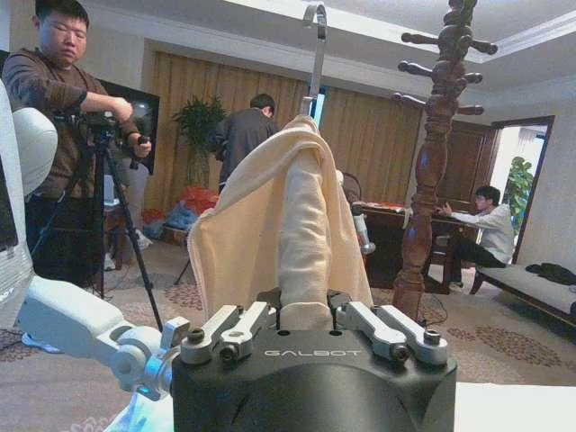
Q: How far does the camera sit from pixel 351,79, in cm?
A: approx. 451.9 cm
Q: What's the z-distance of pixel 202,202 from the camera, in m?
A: approx. 4.240 m
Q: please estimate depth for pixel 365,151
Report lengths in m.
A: approx. 5.362 m
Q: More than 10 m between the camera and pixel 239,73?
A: nope
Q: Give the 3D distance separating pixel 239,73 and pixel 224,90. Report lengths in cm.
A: approx. 31.4 cm
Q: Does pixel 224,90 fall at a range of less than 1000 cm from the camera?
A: yep
